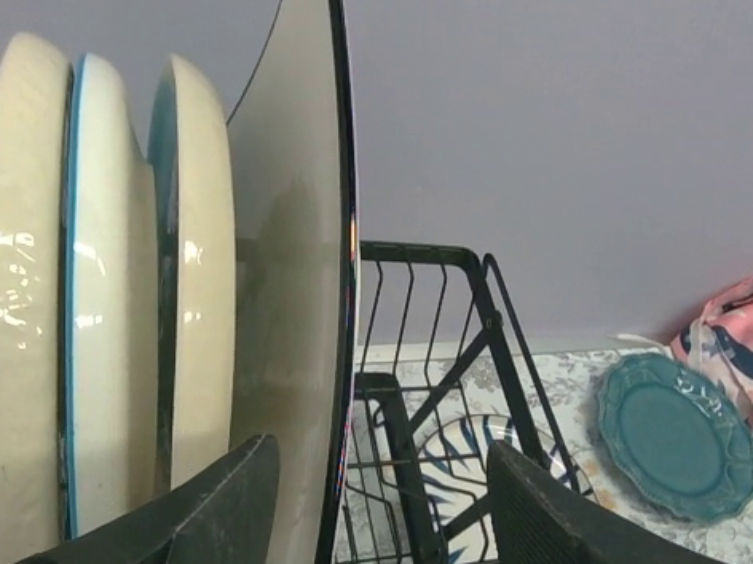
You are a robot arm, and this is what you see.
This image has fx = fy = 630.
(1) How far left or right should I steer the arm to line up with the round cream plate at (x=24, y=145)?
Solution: left by 9.2 centimetres
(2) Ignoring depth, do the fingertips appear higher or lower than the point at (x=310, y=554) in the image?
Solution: higher
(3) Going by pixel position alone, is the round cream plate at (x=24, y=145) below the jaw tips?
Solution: nope
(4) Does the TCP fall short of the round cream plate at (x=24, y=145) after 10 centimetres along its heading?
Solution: nope
